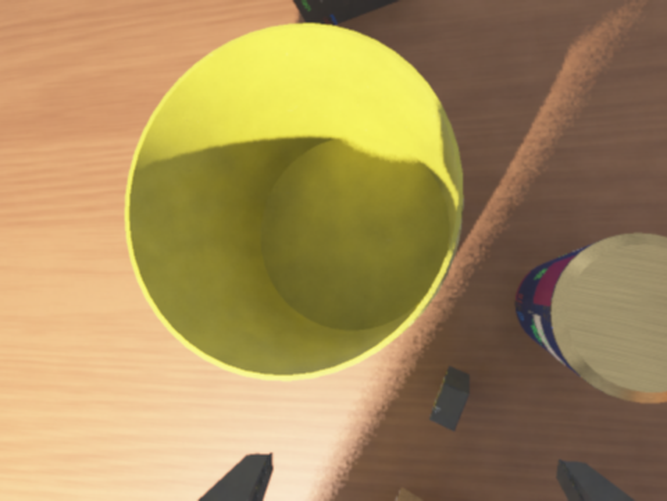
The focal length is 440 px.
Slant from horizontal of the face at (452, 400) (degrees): 0 deg
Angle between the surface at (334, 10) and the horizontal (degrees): 90 deg
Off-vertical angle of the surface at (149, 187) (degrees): 1 deg
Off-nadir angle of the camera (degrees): 18 deg
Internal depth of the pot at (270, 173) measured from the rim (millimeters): 111 millimetres
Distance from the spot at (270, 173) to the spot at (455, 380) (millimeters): 176 millimetres
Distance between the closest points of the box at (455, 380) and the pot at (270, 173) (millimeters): 34 millimetres
